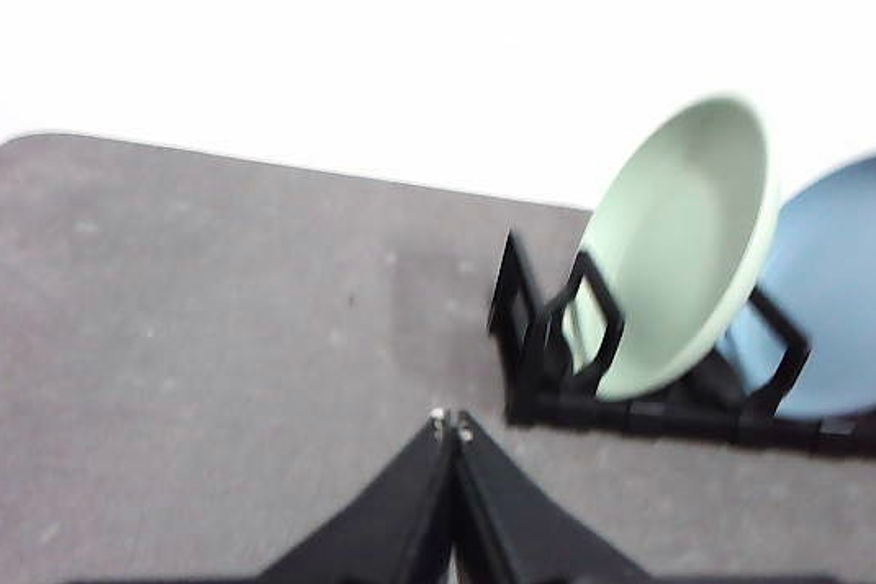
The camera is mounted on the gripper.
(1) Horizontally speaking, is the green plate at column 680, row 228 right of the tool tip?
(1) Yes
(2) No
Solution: 1
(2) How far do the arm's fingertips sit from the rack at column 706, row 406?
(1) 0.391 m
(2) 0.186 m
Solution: 1
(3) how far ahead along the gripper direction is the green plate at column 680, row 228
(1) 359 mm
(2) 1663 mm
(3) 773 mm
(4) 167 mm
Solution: 1
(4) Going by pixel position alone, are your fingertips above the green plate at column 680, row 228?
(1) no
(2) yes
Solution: 1
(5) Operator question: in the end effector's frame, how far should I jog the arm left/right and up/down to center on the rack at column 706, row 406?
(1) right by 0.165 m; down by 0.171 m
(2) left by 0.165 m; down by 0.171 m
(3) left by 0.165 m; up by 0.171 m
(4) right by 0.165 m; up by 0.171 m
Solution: 1
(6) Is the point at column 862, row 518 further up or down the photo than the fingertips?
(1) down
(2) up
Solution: 1
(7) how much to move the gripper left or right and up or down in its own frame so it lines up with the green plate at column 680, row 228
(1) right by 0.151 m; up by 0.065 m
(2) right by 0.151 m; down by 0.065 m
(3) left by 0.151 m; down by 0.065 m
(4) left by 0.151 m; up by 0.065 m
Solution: 2
